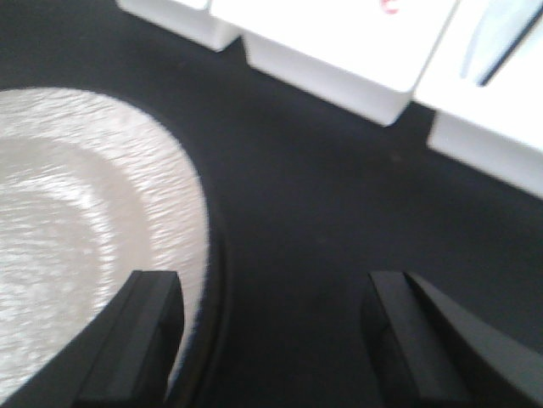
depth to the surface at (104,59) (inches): 15
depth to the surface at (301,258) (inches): 10
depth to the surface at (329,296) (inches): 9
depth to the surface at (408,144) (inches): 12
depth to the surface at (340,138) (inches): 12
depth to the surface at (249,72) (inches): 14
